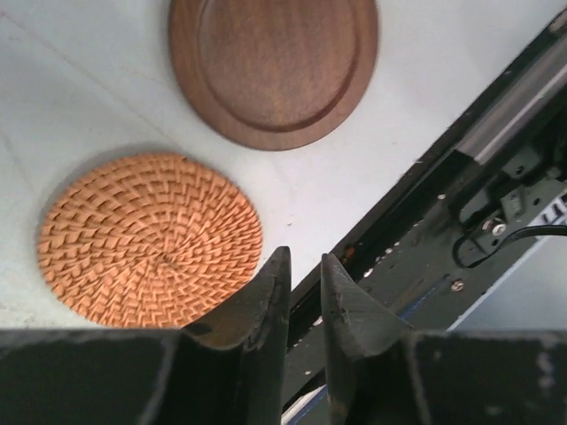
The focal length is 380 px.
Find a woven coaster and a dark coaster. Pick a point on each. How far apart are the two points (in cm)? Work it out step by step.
Woven coaster: at (151, 237), depth ≈ 17.6 cm
Dark coaster: at (273, 66), depth ≈ 15.8 cm
Gap across the image ≈ 9.2 cm
Depth gap = 17.6 - 15.8 = 1.8 cm
Total distance = √(gap across the image² + depth gap²) = √(9.2² + 1.8²) = 9.4 cm
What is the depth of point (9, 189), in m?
0.147
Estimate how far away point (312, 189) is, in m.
0.202
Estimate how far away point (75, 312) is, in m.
0.185
